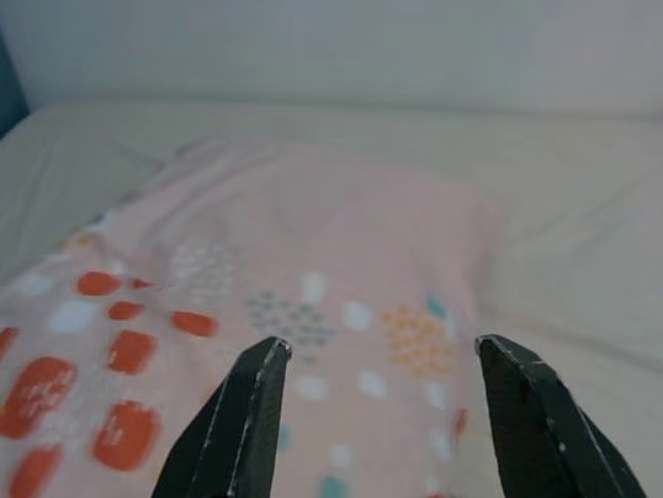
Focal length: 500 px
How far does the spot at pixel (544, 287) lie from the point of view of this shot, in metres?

0.590 m

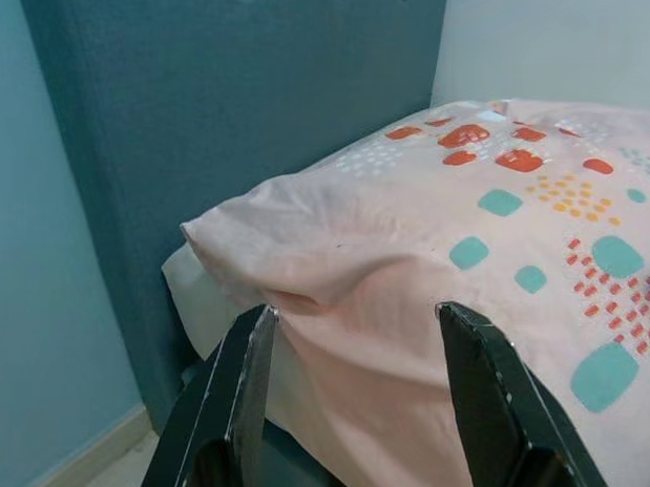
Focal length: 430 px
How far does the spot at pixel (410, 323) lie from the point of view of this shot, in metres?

0.258 m

